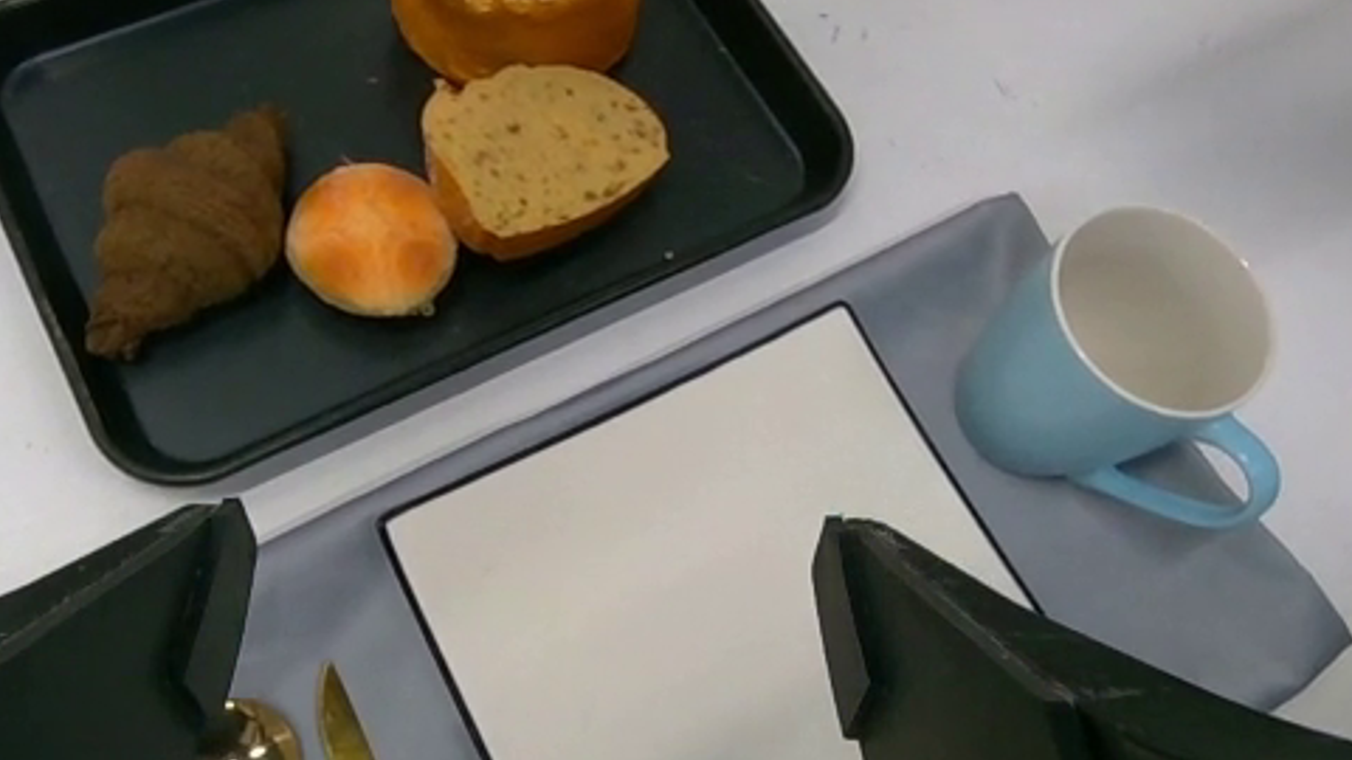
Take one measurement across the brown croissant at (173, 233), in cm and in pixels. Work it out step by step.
Physical size ≈ 6.8 cm
Edge pixels: (99, 233), (283, 233)
Size in the image = 283 - 99 = 184 px
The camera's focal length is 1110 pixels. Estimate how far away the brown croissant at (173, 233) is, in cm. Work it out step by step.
Distance from the camera = focal length * physical size / size in the image = 1110 * 6.8 / 184 = 41.0 cm
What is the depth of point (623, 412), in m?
0.438
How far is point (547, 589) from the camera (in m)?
0.410
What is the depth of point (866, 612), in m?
0.134
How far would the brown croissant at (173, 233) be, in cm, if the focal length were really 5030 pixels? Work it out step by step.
Distance from the camera = focal length * physical size / size in the image = 5030 * 6.8 / 184 = 185.9 cm
